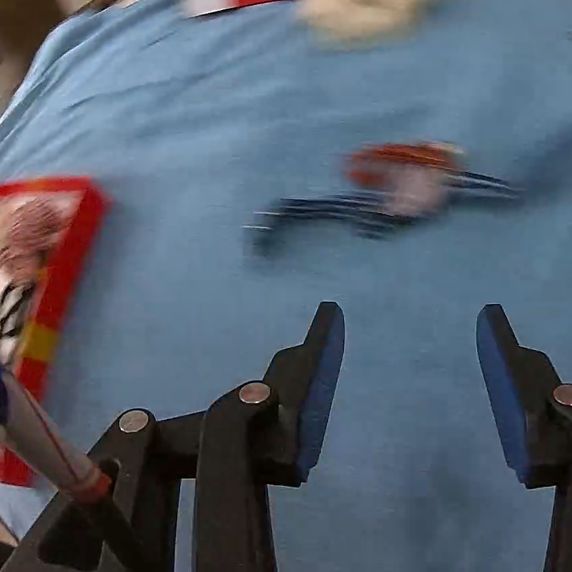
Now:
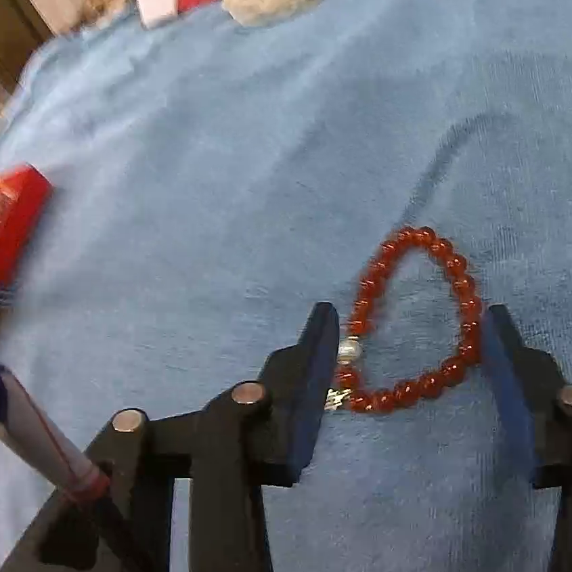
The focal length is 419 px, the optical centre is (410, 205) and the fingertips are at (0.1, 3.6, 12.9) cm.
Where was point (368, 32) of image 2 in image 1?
[470, 82]
